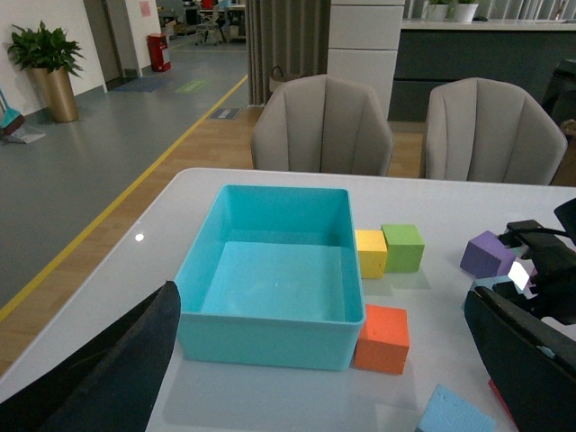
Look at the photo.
- estimated 3D distance, pixel (516, 342) to pixel (355, 122) (millimetres): 993
- proximity winner pixel (380, 313) vs pixel (173, 185): pixel (380, 313)
- distance from camera to pixel (332, 150) (millimetres): 1062
- further back: pixel (403, 406) or pixel (516, 342): pixel (403, 406)
- depth of pixel (355, 122) (millimetres): 1015
- depth of pixel (439, 184) (millimetres): 936
